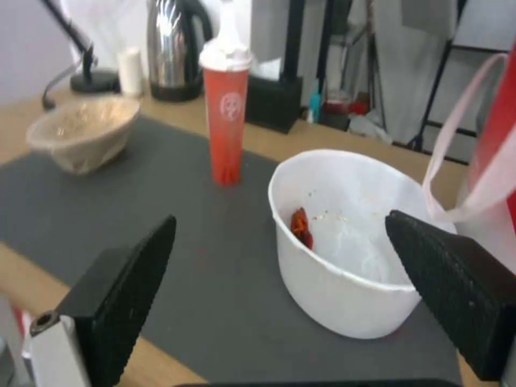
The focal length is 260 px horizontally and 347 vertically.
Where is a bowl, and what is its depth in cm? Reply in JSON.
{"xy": [350, 282], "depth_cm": 26.3}
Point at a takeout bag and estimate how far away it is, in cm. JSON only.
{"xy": [489, 231], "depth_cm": 28.1}
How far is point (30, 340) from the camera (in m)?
0.063
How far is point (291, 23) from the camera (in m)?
0.814
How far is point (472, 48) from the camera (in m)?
1.980
